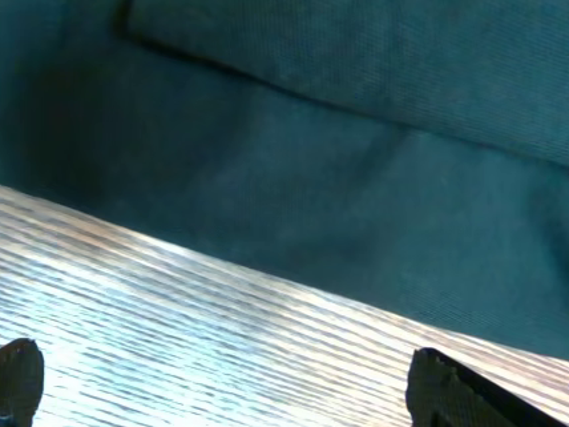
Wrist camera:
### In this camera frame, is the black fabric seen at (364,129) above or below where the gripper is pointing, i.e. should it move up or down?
up

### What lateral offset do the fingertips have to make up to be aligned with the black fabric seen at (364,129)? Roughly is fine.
right by 4cm

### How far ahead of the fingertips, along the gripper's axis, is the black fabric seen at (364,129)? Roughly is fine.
6cm

